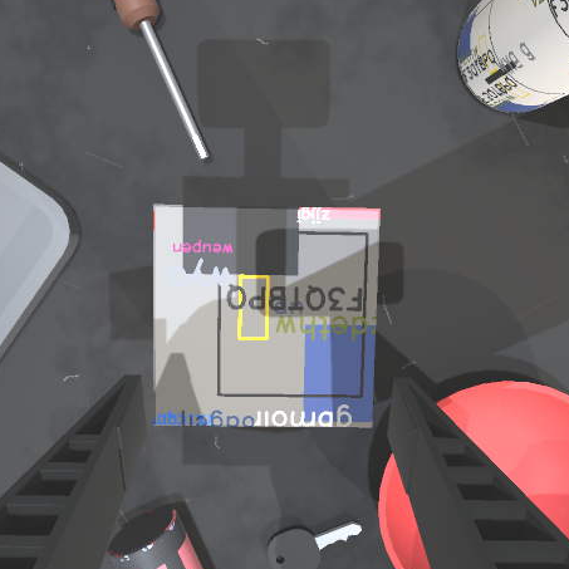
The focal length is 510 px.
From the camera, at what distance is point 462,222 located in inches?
9.48

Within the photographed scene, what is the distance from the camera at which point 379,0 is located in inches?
9.04

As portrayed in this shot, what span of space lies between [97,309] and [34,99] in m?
0.097

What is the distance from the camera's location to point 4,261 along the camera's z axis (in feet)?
0.746

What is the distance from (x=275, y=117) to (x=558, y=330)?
166mm

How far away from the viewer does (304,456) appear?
24.7cm

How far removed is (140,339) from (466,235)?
159mm

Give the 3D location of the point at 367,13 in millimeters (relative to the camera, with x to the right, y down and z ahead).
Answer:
(37, -120, 230)

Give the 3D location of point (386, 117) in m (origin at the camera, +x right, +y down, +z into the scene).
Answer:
(0.046, -0.076, 0.234)

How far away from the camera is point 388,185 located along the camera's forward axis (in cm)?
23.7

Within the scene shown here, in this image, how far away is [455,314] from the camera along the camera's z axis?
0.802ft

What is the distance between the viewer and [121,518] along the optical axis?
24.4cm

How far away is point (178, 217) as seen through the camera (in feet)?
0.529

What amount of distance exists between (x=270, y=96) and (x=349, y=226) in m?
0.097
